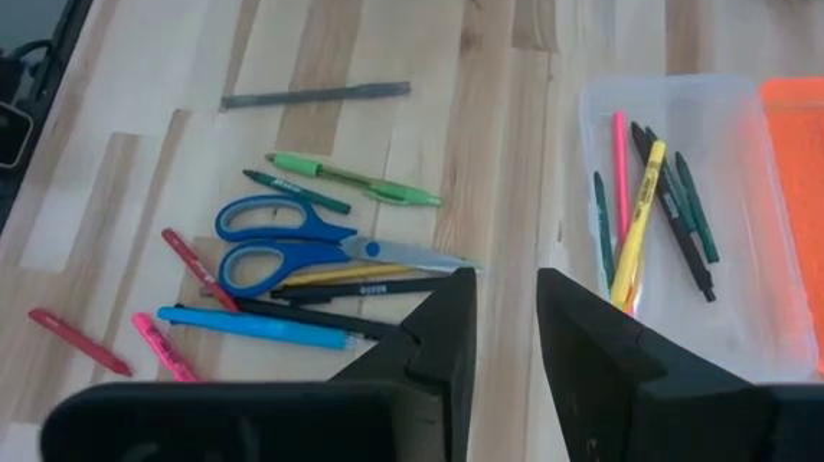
Operator: Someone behind the camera is looking at the pink pen seen at <141, 320>. Which way should they turn their head to see the scissors, left or right?
Robot: right
Operator: Scanning upward from the bottom edge of the image, which of the pink pen seen at <141, 320> or the scissors do you hit last?
Robot: the scissors
Operator: If a tool must reach the pink pen seen at <141, 320> from the side not facing the black pen seen at <641, 140>, is that left or right, from the camera's view?
Robot: left
Operator: If a detector's box for the black pen seen at <641, 140> landed squarely on the scissors, is the box displaced to the left or right of where it belongs?
Robot: left
Operator: In top-left-origin pixel coordinates, is the y of the scissors minus the y of the pink pen seen at <141, 320> positive or negative?
Robot: negative
